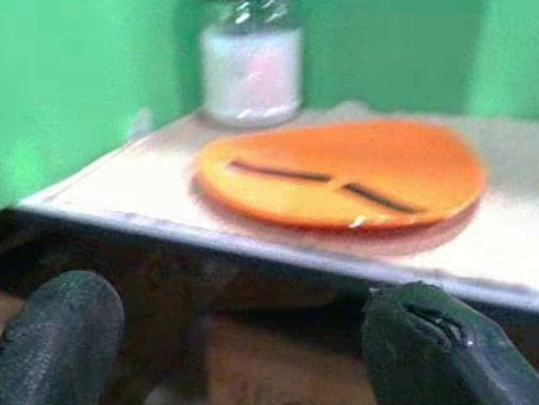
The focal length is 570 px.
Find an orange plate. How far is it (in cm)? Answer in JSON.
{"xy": [368, 174], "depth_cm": 46.9}
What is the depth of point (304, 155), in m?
0.518
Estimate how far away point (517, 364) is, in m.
0.069
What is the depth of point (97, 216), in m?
0.451
